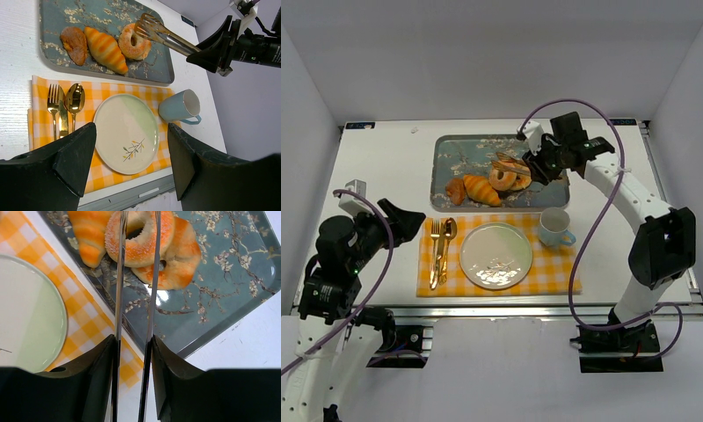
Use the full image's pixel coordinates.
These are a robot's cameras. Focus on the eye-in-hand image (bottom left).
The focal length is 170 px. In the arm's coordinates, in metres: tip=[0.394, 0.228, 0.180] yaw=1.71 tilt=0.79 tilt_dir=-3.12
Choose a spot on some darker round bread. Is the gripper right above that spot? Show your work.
Darker round bread: at (179, 264)
Spot straight below the gripper: (126, 319)
Error right in the picture ≈ 0.080 m
Error up in the picture ≈ 0.090 m
Picture right, in the arm's axes = (cos(yaw), sin(yaw)) = (cos(1.71), sin(1.71)) = (-0.139, 0.990)
Picture up, in the arm's axes = (-sin(yaw), cos(yaw)) = (-0.990, -0.139)
Move = error right * picture right + error up * picture up = 0.080 * (-0.139, 0.990) + 0.090 * (-0.990, -0.139) = (-0.100, 0.067) m
Goal = tip + move = (0.394, 0.228) + (-0.100, 0.067) = (0.294, 0.295) m
Length of the move = sqrt((-0.100)^2 + 0.067^2) = 0.120 m
Lined up (within 0.02 m)? 0.120 >= 0.02, so no
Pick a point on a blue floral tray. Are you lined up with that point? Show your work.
Blue floral tray: at (228, 268)
Spot straight below the gripper: (126, 319)
Error right in the picture ≈ 0.184 m
Error up in the picture ≈ 0.093 m
Picture right, in the arm's axes = (cos(yaw), sin(yaw)) = (cos(1.71), sin(1.71)) = (-0.139, 0.990)
Picture up, in the arm's axes = (-sin(yaw), cos(yaw)) = (-0.990, -0.139)
Move = error right * picture right + error up * picture up = 0.184 * (-0.139, 0.990) + 0.093 * (-0.990, -0.139) = (-0.118, 0.169) m
Goal = tip + move = (0.394, 0.228) + (-0.118, 0.169) = (0.276, 0.397) m
Length of the move = sqrt((-0.118)^2 + 0.169^2) = 0.206 m
Lined up (within 0.02 m)? 0.206 >= 0.02, so no
